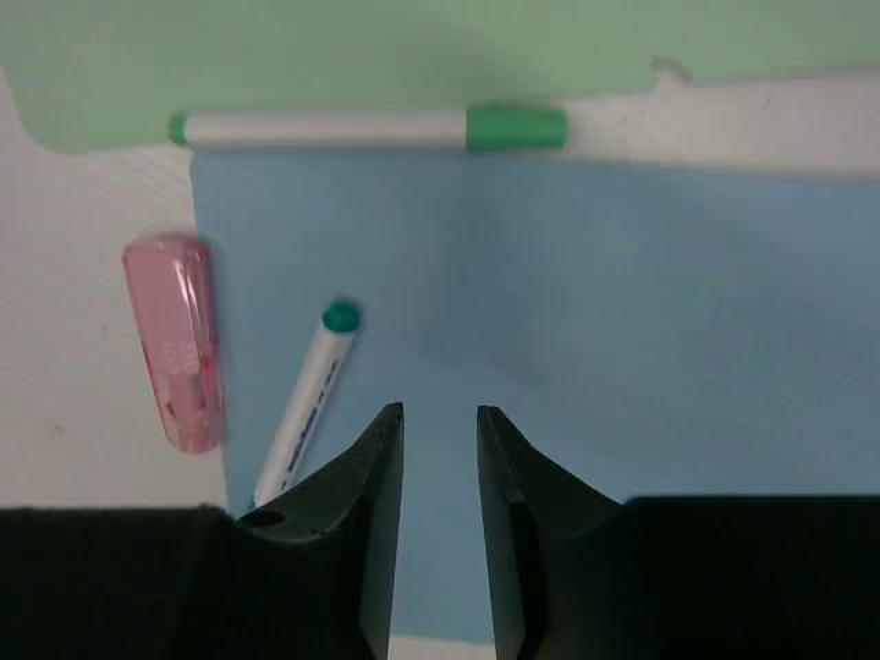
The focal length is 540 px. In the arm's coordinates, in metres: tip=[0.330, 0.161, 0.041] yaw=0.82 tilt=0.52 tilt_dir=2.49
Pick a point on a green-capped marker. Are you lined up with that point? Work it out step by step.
Green-capped marker: at (371, 128)
Spot straight below the gripper: (448, 351)
Offset right in the image: about -0.024 m
Offset up in the image: about 0.077 m
Image right, in the arm's axes = (cos(yaw), sin(yaw)) = (cos(0.82), sin(0.82)) = (0.682, 0.731)
Image up, in the arm's axes = (-sin(yaw), cos(yaw)) = (-0.731, 0.682)
Move = offset right * image right + offset up * image up = -0.024 * (0.682, 0.731) + 0.077 * (-0.731, 0.682) = (-0.073, 0.035) m
Goal = tip + move = (0.330, 0.161) + (-0.073, 0.035) = (0.257, 0.196) m
Distance to move = sqrt((-0.073)^2 + 0.035^2) = 0.081 m
Lined up (within 0.02 m)? 0.081 >= 0.02, so no
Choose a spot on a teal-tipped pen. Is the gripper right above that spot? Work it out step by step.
Teal-tipped pen: at (305, 399)
Spot straight below the gripper: (448, 351)
Offset right in the image: about -0.055 m
Offset up in the image: about -0.020 m
Image right, in the arm's axes = (cos(yaw), sin(yaw)) = (cos(0.82), sin(0.82)) = (0.682, 0.731)
Image up, in the arm's axes = (-sin(yaw), cos(yaw)) = (-0.731, 0.682)
Move = offset right * image right + offset up * image up = -0.055 * (0.682, 0.731) + (-0.020) * (-0.731, 0.682) = (-0.023, -0.054) m
Goal = tip + move = (0.330, 0.161) + (-0.023, -0.054) = (0.307, 0.107) m
Distance to move = sqrt((-0.023)^2 + (-0.054)^2) = 0.059 m
Lined up (within 0.02 m)? 0.059 >= 0.02, so no
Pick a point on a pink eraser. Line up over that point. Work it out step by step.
Pink eraser: at (173, 341)
Spot straight below the gripper: (448, 351)
Offset right in the image: about -0.097 m
Offset up in the image: about 0.007 m
Image right, in the arm's axes = (cos(yaw), sin(yaw)) = (cos(0.82), sin(0.82)) = (0.682, 0.731)
Image up, in the arm's axes = (-sin(yaw), cos(yaw)) = (-0.731, 0.682)
Move = offset right * image right + offset up * image up = -0.097 * (0.682, 0.731) + 0.007 * (-0.731, 0.682) = (-0.071, -0.066) m
Goal = tip + move = (0.330, 0.161) + (-0.071, -0.066) = (0.259, 0.095) m
Distance to move = sqrt((-0.071)^2 + (-0.066)^2) = 0.097 m
Lined up already (within 0.02 m)? 0.097 >= 0.02, so no
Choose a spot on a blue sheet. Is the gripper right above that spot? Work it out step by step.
Blue sheet: at (619, 303)
Spot straight below the gripper: (448, 351)
Offset right in the image: about 0.060 m
Offset up in the image: about 0.019 m
Image right, in the arm's axes = (cos(yaw), sin(yaw)) = (cos(0.82), sin(0.82)) = (0.682, 0.731)
Image up, in the arm's axes = (-sin(yaw), cos(yaw)) = (-0.731, 0.682)
Move = offset right * image right + offset up * image up = 0.060 * (0.682, 0.731) + 0.019 * (-0.731, 0.682) = (0.027, 0.057) m
Goal = tip + move = (0.330, 0.161) + (0.027, 0.057) = (0.357, 0.218) m
Distance to move = sqrt(0.027^2 + 0.057^2) = 0.063 m
Lined up (within 0.02 m)? 0.063 >= 0.02, so no
